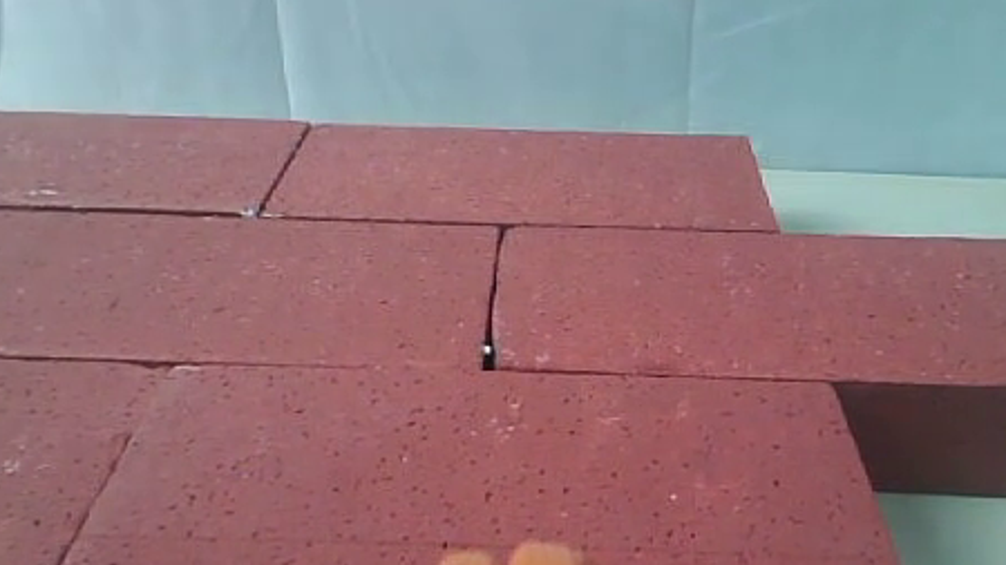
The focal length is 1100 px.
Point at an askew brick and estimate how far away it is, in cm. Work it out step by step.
Location: (300, 487)
Edge pixels: (112, 478), (876, 510)
Apparent span = √((876 - 112)² + (510 - 478)²) = 765 px
Actual span ≈ 23.4 cm
Depth = focal length × actual span / apparent span = 1100 × 23.4 / 765 = 33.6 cm
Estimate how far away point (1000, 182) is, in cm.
65.9
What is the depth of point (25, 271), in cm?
45.7
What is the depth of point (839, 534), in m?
0.324
